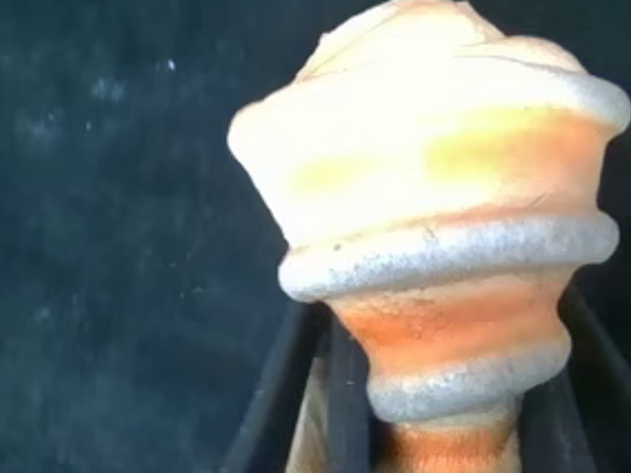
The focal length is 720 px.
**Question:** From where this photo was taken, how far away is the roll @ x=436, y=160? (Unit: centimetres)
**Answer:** 8.2 cm.

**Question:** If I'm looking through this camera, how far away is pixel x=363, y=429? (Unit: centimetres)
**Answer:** 8.4 cm.

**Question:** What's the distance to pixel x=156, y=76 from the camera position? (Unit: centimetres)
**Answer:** 10.7 cm.

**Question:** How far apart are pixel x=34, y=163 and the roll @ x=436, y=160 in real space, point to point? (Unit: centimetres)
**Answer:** 6.2 cm.

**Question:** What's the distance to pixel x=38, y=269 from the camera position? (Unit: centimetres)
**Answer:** 11.7 cm.

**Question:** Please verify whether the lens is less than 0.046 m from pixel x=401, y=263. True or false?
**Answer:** False.

